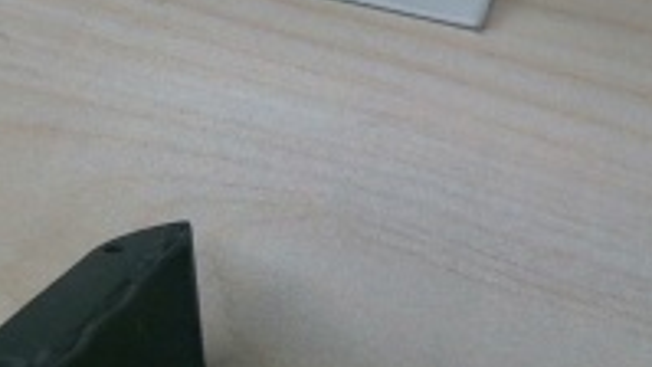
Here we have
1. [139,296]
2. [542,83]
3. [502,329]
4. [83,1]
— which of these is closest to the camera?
[139,296]

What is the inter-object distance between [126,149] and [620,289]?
0.09 metres

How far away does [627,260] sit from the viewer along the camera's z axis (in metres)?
0.10

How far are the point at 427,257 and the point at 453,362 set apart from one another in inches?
0.67

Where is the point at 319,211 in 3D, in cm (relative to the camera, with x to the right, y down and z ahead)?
(-0.1, 0.5, 11.6)

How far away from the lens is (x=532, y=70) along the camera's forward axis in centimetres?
12.5

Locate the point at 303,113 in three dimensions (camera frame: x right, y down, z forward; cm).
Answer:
(-0.4, -1.2, 12.7)

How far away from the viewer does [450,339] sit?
10.2cm

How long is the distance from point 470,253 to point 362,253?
17mm

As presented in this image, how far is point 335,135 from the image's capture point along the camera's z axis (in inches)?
4.86

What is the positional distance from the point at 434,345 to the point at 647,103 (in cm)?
5.7

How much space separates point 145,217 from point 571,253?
0.07m

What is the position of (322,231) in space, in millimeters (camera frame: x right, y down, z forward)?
(0, 8, 114)

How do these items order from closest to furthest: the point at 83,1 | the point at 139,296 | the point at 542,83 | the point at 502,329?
the point at 139,296 < the point at 502,329 < the point at 542,83 < the point at 83,1

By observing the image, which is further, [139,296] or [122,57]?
[122,57]

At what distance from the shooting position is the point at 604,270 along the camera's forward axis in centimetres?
10.4

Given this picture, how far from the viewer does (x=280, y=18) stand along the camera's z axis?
0.14 metres

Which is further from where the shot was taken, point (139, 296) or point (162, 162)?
point (162, 162)

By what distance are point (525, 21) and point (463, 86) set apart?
2.0cm

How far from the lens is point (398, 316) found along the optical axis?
0.345 ft

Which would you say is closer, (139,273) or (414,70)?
(139,273)

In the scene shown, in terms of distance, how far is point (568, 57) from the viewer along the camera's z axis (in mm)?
126

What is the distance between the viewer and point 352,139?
0.402 feet
